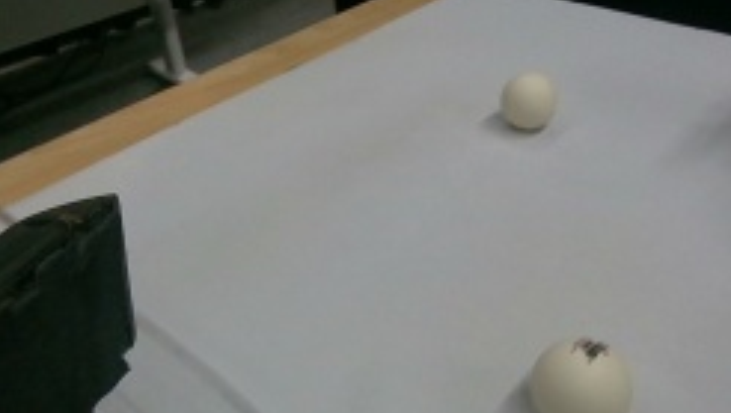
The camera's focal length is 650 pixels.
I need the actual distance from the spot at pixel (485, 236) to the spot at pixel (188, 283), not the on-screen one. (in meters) Roughly 0.169 m.
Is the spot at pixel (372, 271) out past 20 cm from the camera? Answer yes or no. Yes.
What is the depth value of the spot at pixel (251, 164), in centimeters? 45.0 cm from the camera.
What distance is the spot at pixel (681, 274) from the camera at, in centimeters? 34.0 cm or so.
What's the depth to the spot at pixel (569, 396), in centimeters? It's 25.0 cm away.
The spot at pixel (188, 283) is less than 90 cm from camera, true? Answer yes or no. Yes.
